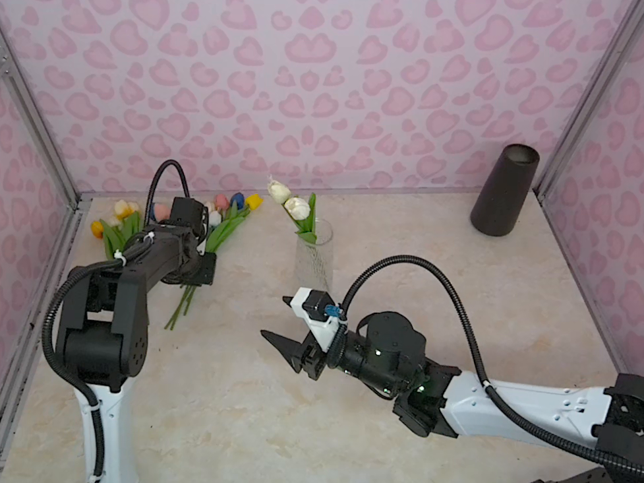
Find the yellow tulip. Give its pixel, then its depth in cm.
(251, 204), 117.6 cm
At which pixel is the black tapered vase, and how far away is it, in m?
(499, 204), 1.100 m
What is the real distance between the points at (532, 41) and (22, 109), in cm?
104.5
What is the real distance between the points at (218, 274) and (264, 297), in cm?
12.1
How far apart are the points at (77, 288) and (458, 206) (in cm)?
93.0
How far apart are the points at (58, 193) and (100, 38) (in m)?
0.429
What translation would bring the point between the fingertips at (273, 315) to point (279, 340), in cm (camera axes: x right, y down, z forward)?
1.0, 2.7, -5.1
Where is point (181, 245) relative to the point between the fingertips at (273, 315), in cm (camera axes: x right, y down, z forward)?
-14.5, -10.6, 2.9
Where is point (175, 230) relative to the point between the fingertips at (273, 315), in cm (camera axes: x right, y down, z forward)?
-15.5, -12.9, 3.1
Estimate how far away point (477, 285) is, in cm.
106.2
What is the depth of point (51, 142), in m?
1.112
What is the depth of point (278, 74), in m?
1.023
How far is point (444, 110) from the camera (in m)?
1.096
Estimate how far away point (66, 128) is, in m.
1.104
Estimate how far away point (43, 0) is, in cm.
89.7
